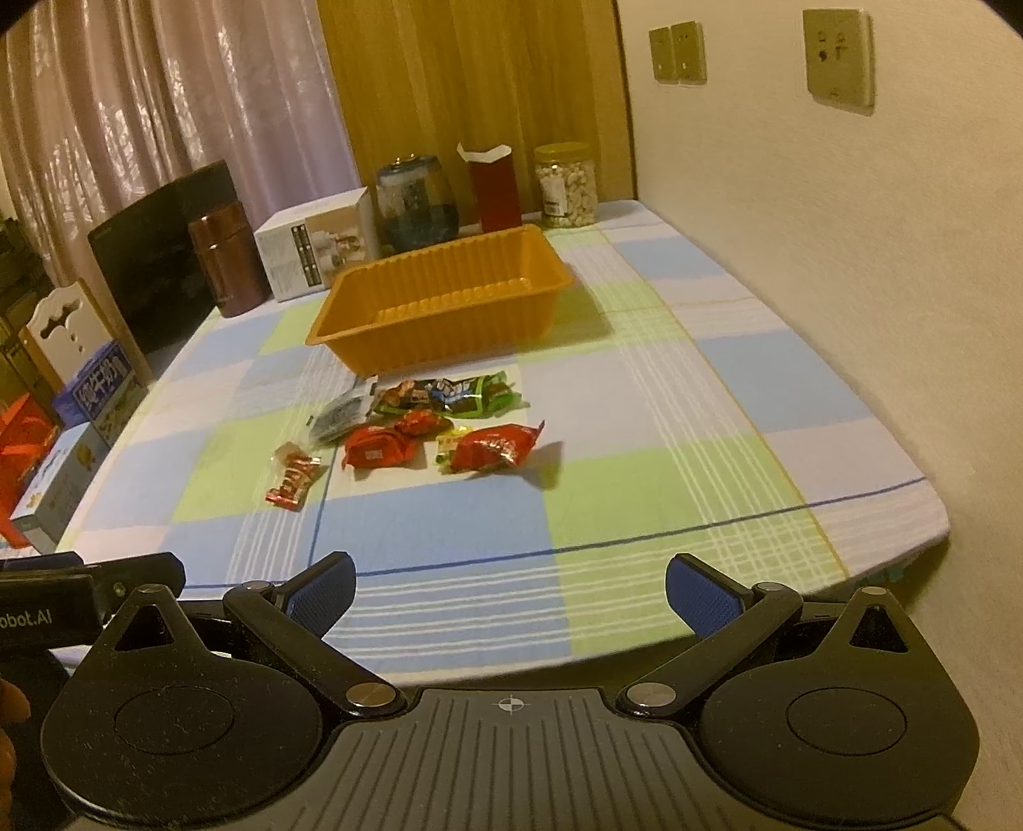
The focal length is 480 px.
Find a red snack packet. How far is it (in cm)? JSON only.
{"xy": [502, 445], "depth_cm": 33.1}
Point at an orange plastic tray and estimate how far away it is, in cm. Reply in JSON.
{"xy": [463, 281], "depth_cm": 60.7}
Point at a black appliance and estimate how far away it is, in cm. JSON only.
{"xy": [144, 249], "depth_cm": 80.2}
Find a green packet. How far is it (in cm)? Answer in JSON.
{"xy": [477, 396], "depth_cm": 40.1}
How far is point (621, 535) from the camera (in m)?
0.296
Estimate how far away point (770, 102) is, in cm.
33.9
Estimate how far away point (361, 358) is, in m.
0.475
